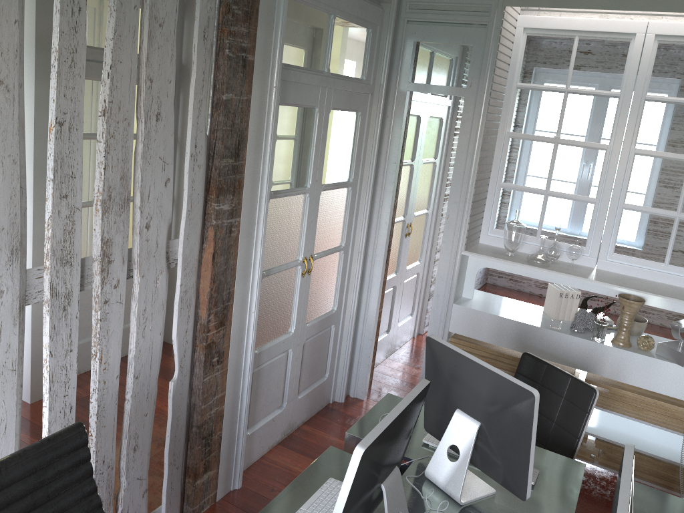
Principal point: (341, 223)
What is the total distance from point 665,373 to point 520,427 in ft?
5.88

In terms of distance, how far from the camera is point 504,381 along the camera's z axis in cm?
192

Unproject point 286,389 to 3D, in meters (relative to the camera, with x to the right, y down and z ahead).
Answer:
(-0.33, 0.97, 3.48)

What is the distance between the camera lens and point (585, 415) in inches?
103

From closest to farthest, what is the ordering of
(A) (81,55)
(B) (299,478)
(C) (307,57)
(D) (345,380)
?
(A) (81,55), (B) (299,478), (C) (307,57), (D) (345,380)

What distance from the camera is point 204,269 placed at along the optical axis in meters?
2.56

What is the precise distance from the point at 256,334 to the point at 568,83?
93.2 inches

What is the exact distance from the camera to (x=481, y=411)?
2.00 m

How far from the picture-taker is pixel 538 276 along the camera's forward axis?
366cm

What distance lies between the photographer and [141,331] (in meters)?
2.31

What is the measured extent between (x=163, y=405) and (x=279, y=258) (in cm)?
141

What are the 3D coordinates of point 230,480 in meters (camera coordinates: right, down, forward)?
(-0.57, 1.32, 3.03)

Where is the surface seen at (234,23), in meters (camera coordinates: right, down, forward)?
(-0.43, -0.80, 2.36)

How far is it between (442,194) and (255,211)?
281cm

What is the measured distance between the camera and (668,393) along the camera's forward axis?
10.6ft

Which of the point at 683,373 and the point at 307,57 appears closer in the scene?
the point at 307,57

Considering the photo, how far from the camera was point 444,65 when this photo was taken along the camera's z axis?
3628 millimetres

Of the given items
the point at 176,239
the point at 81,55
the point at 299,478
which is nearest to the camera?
the point at 81,55

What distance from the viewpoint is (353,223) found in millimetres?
3794

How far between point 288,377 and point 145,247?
153 cm

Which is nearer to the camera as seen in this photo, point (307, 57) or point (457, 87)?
point (307, 57)

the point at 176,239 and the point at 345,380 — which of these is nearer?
the point at 176,239

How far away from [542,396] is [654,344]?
3.08 ft
